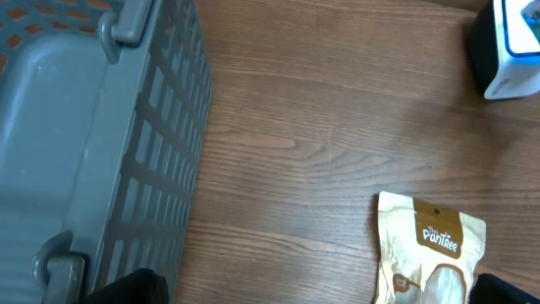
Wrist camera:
Q1. Range to the packet @ column 433, row 237?
a. 21.1 cm b. 37.3 cm c. 65.8 cm
A1. b. 37.3 cm

Q2. Range to the grey slatted basket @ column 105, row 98?
a. 32.4 cm b. 15.7 cm
A2. b. 15.7 cm

Q3. Hand frame: the grey slatted basket's up/down offset from the tool axis?
a. 3.7 cm down b. 3.7 cm up
A3. b. 3.7 cm up

Q4. Relative to the gripper, how far over to the left or right is the packet @ column 433, row 237?
a. 13.8 cm left b. 13.8 cm right
A4. b. 13.8 cm right

Q5. Does the end effector have to travel left to line up with the grey slatted basket?
a. No b. Yes
A5. b. Yes

